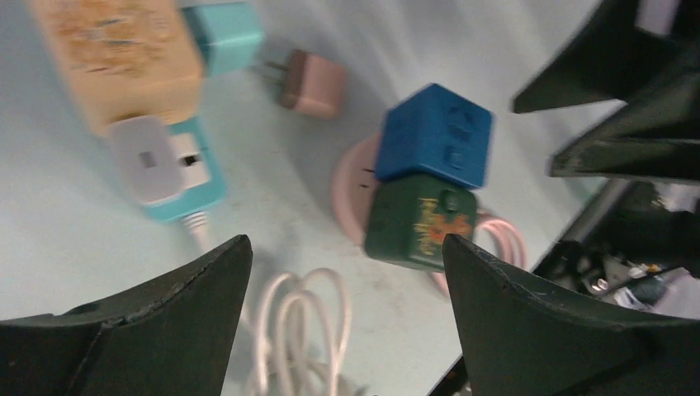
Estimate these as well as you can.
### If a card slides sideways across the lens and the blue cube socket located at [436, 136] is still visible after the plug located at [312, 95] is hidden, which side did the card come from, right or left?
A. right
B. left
B

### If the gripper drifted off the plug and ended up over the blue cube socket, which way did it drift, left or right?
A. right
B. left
A

